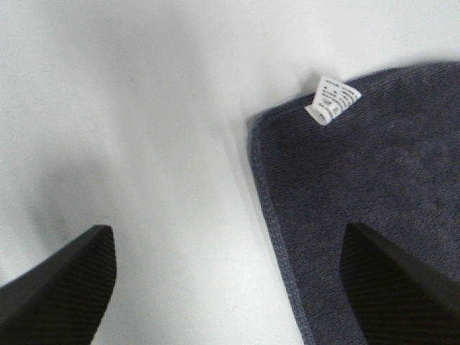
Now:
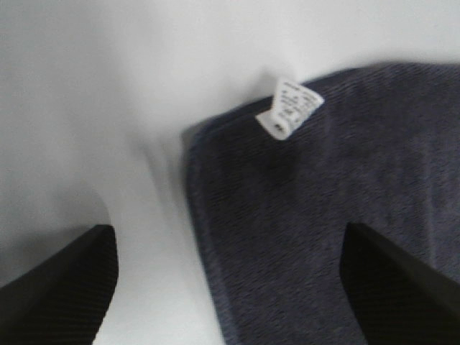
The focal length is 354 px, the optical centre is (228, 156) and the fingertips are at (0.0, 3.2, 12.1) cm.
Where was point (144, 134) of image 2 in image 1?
[219, 120]
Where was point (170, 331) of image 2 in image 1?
[242, 268]
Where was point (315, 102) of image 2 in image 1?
[353, 95]
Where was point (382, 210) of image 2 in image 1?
[429, 194]
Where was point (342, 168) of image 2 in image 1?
[387, 153]
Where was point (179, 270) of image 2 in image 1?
[247, 222]
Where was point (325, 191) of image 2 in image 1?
[371, 173]
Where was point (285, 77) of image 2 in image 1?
[327, 76]
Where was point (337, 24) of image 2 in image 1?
[378, 31]
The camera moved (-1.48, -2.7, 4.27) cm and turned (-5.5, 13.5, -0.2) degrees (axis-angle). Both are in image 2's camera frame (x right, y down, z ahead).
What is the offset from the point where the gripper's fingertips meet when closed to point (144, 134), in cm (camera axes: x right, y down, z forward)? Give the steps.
Same point in image 1: (219, 120)
Lens distortion: small
Without the rotation = (219, 120) rotated by (5.5, -13.5, 0.2) degrees = (133, 83)
Parallax in y = 83 - 134 = -51 px
Pixels from centre = 83 - 156 = -73 px
Depth = (focal length * move down - pixels from centre * move ahead) / parallax = (354 * (-2.7) - (-73) * 4.27) / (-51) = (-955.8 - (-311.71)) / (-51) = -644.09 / (-51) = 12.6 cm
Right of the camera = (x - centre x) * depth / focal length = (144 - 228) * 12.6 / 354 = -3.0 cm
Down from the camera = (y - centre y) * depth / focal length = (134 - 156) * 12.6 / 354 = -0.8 cm
From the fingertips = (right, down, depth) - fingertips = (-3.0, -0.8, 12.6) - (0.0, 3.2, 12.1) = (-3.0, -4.0, 0.5) cm
Would the fingertips close on that exact spot? no
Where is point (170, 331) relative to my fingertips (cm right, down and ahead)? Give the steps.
Same point in image 1: (242, 268)
Lens distortion: small
Without the rotation = (242, 268) rotated by (5.5, -13.5, 0.2) degrees = (158, 233)
Parallax in y = 233 - 331 = -98 px
Pixels from centre = 233 - 156 = 77 px
Depth = (focal length * move down - pixels from centre * move ahead) / parallax = (354 * (-2.7) - 77 * 4.27) / (-98) = (-955.8 - 328.79) / (-98) = -1284.59 / (-98) = 13.1 cm
Right of the camera = (x - centre x) * depth / focal length = (170 - 228) * 13.1 / 354 = -2.1 cm
Down from the camera = (y - centre y) * depth / focal length = (331 - 156) * 13.1 / 354 = 6.5 cm
From the fingertips = (right, down, depth) - fingertips = (-2.1, 6.5, 13.1) - (0.0, 3.2, 12.1) = (-2.1, 3.3, 1.0) cm
Would the fingertips close on that exact spot? no
